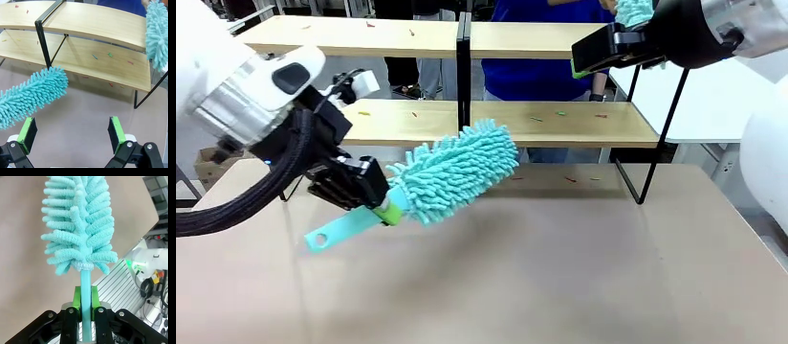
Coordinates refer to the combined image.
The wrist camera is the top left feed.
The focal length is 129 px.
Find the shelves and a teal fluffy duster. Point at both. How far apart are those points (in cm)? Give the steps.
Shelves: pixel (98, 22), depth ≈ 33.3 cm
Teal fluffy duster: pixel (27, 99), depth ≈ 34.7 cm
Gap across the image ≈ 29.7 cm
Depth gap = 34.7 − 33.3 = 1.4 cm
Distance = √(gap across the image² + depth gap²) = √(29.7² + 1.4²) = 29.7 cm
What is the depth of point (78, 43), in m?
0.550
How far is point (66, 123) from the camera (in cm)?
53.6
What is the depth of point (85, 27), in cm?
32.0
